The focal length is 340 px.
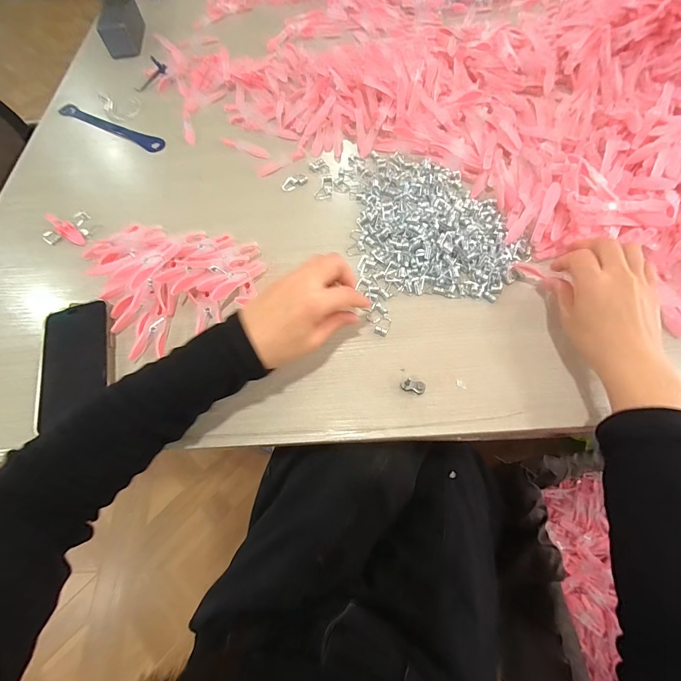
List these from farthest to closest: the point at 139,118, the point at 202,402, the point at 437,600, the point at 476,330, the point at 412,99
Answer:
the point at 139,118 > the point at 412,99 > the point at 437,600 > the point at 476,330 > the point at 202,402

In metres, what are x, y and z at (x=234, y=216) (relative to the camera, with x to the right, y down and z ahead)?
(-0.139, -0.162, 0.446)

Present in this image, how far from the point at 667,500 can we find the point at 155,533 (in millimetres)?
1085

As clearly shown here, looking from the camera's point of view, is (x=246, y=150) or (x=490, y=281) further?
(x=246, y=150)

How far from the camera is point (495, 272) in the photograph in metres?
0.38

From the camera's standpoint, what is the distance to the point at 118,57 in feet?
2.02

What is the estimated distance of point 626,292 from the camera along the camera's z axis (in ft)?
0.95

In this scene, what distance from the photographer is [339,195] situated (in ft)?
1.49

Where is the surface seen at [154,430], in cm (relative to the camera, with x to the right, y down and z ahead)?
(-15.2, 7.3, 27.7)

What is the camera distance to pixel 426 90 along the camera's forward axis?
0.50 m

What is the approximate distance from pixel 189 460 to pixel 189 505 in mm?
119

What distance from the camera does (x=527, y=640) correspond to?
621 mm

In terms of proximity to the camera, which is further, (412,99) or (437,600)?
(412,99)

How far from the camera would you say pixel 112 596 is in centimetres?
86.6

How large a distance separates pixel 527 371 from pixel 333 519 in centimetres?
26.4

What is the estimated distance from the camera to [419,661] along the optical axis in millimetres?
356

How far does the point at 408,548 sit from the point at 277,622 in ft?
0.62

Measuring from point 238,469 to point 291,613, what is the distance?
0.71 meters

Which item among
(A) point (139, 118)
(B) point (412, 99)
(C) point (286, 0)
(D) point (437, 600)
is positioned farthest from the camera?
(C) point (286, 0)

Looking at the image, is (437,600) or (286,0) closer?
(437,600)

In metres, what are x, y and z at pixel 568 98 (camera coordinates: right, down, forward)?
(0.328, -0.348, 0.489)

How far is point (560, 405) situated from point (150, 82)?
0.76m

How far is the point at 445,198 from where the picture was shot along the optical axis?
0.43 meters
